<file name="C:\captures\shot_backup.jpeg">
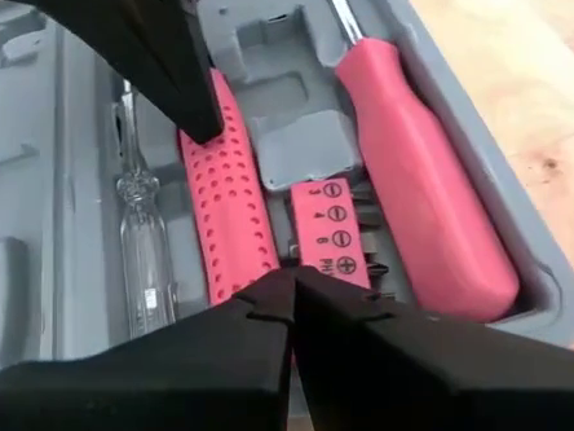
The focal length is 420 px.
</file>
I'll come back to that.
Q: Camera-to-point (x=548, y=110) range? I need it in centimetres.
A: 12.6
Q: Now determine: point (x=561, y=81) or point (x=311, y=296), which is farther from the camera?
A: point (x=561, y=81)
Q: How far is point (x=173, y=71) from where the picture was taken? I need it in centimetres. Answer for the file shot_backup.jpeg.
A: 13.4
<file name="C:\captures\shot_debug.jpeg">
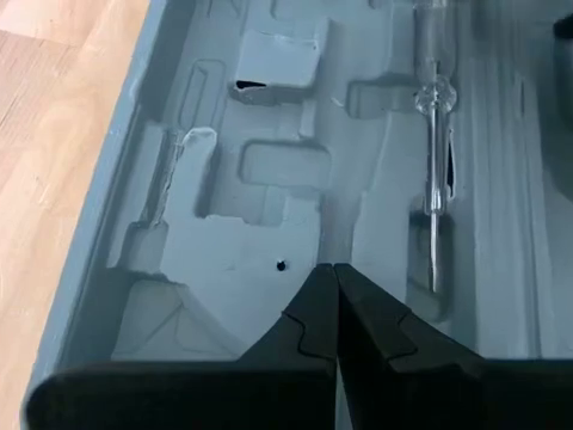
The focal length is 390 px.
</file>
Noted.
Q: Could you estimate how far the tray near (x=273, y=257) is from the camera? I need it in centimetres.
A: 11.8
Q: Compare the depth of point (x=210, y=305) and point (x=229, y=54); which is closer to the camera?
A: point (x=210, y=305)
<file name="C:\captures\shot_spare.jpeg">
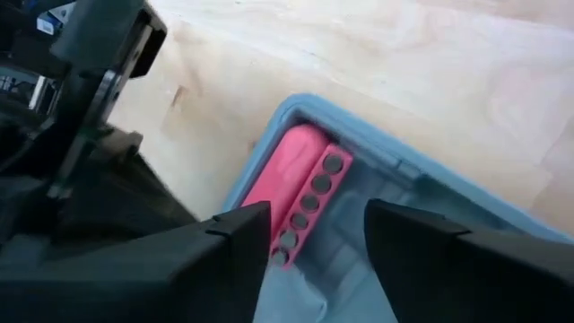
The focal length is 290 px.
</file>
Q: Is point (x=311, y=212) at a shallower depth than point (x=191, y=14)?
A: yes
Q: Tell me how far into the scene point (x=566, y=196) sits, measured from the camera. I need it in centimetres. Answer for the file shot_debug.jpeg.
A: 12.5
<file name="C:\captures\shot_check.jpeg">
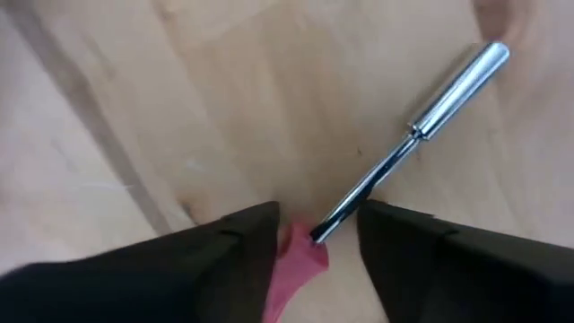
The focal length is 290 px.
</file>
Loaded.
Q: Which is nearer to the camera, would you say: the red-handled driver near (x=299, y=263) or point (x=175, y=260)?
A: point (x=175, y=260)
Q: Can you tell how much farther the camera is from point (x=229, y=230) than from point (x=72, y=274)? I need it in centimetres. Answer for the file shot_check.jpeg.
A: 2.4
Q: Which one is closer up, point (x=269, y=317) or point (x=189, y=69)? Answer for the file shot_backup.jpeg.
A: point (x=269, y=317)
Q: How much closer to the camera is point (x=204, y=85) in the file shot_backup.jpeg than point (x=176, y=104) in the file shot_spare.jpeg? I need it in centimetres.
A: 7.9
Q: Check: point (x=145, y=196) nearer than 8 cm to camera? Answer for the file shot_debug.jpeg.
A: no
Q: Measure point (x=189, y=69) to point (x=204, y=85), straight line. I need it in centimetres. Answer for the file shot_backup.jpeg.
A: 0.7
